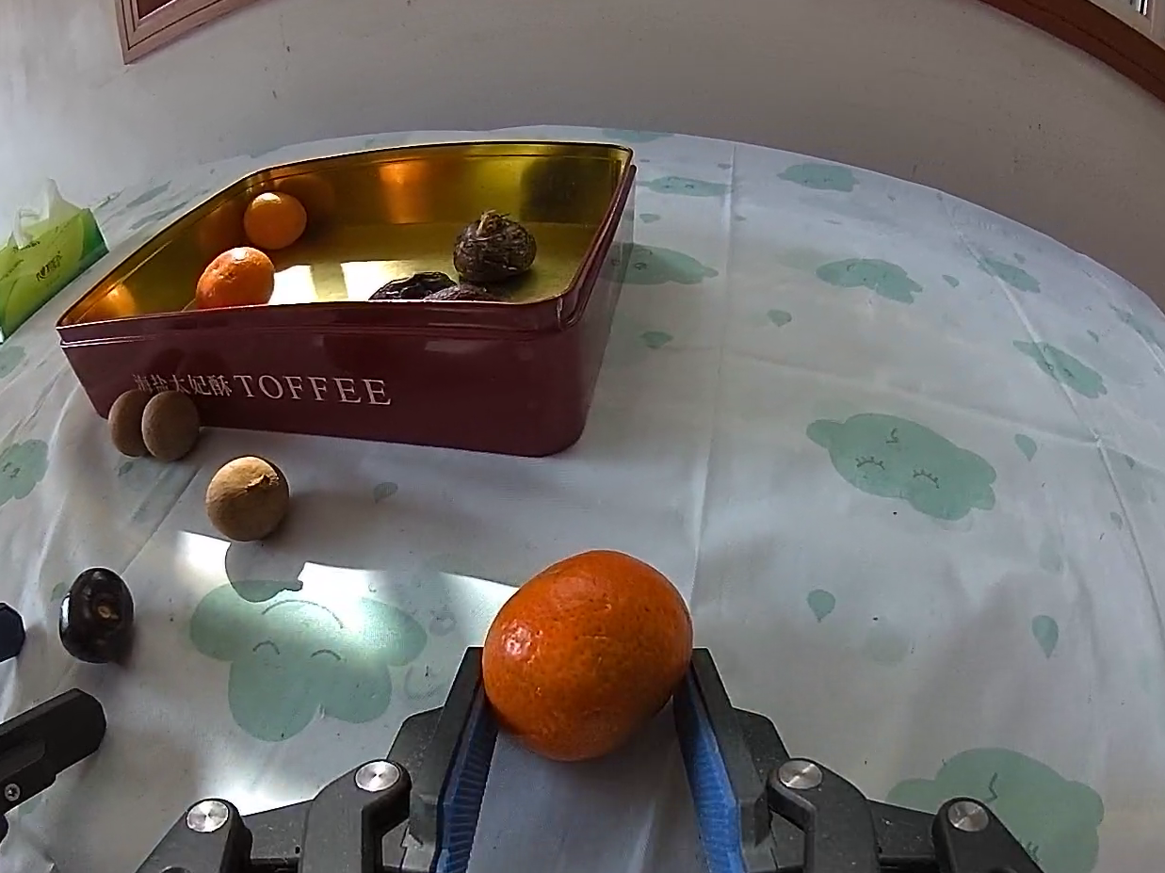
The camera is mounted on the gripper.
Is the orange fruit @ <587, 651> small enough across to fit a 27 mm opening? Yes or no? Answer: no
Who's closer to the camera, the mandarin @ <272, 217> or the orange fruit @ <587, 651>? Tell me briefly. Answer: Should be the orange fruit.
